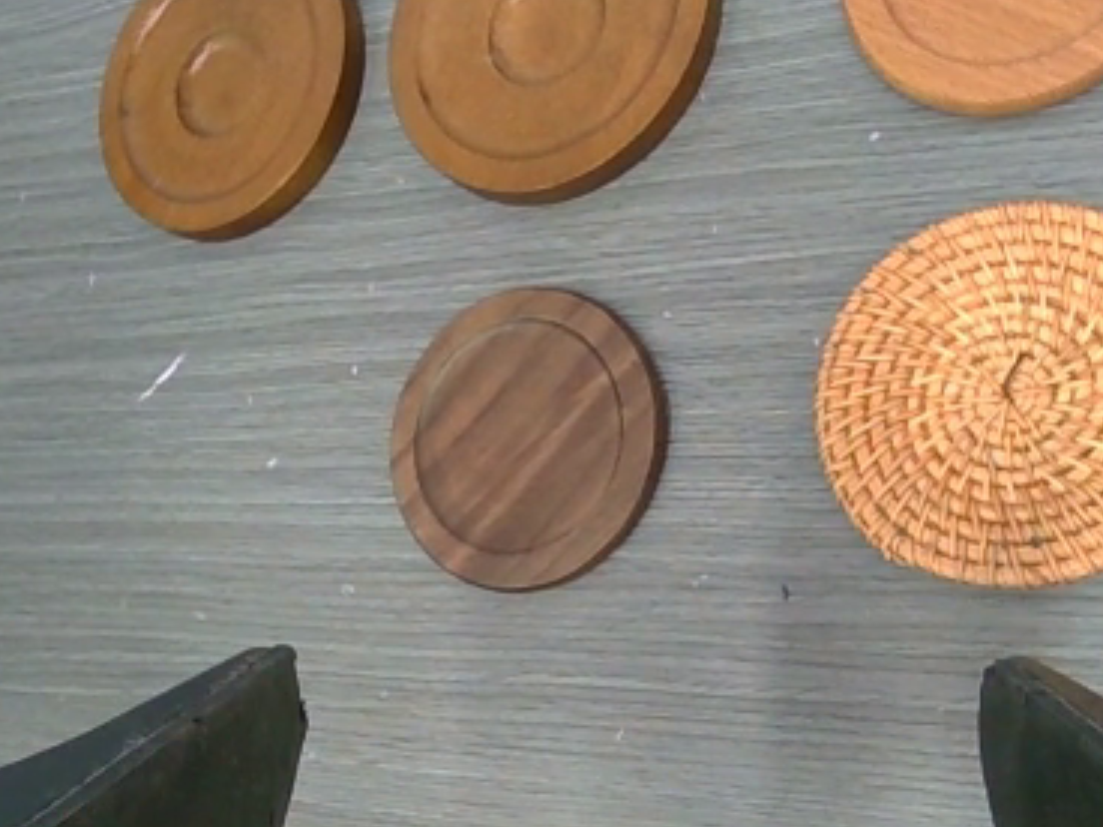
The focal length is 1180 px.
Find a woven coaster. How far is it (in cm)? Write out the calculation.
Location: (1023, 367)
Opposite edges: (1023, 205), (1023, 585)
Apparent size = 585 - 205 = 380 px
True size ≈ 9.5 cm
Distance from the camera = focal length * true size / apparent size = 1180 * 9.5 / 380 = 29.5 cm
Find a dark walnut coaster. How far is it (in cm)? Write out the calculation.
Location: (532, 417)
Opposite edges: (529, 292), (529, 588)
Apparent size = 588 - 292 = 296 px
True size ≈ 8.8 cm
Distance from the camera = focal length * true size / apparent size = 1180 * 8.8 / 296 = 35.1 cm
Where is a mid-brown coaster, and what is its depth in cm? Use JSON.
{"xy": [232, 82], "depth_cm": 40.6}
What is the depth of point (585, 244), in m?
0.35
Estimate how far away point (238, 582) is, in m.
0.39
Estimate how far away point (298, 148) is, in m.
0.39
